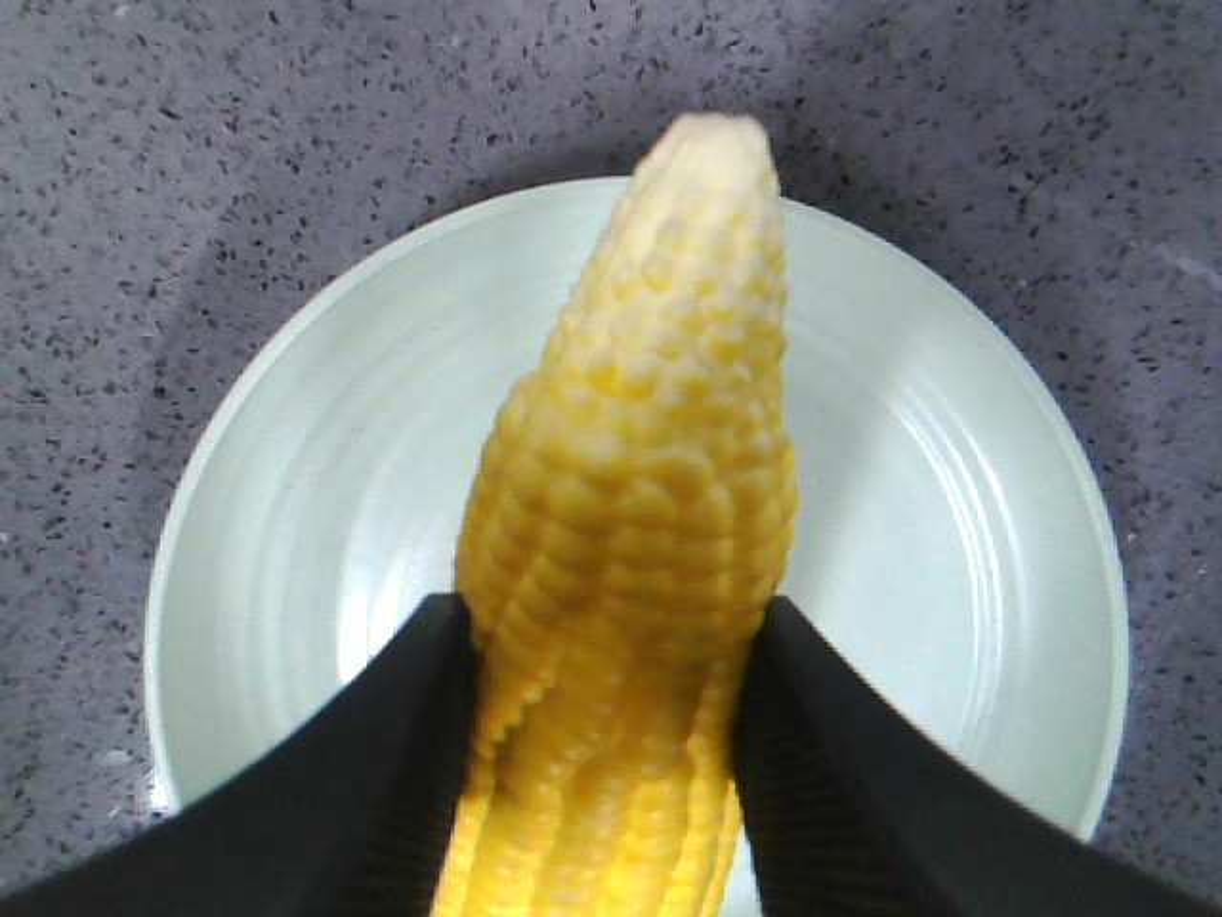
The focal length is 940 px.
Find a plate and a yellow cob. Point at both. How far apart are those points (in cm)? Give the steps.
Plate: at (951, 562), depth ≈ 20.8 cm
Yellow cob: at (625, 539), depth ≈ 9.8 cm
Difference across the image ≈ 7.5 cm
Depth difference = 20.8 − 9.8 = 11.0 cm
Distance = √(difference across the image² + depth difference²) = √(7.5² + 11.0²) = 13.3 cm
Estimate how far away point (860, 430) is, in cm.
20.3
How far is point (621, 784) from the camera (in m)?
0.108
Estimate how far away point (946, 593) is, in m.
0.208
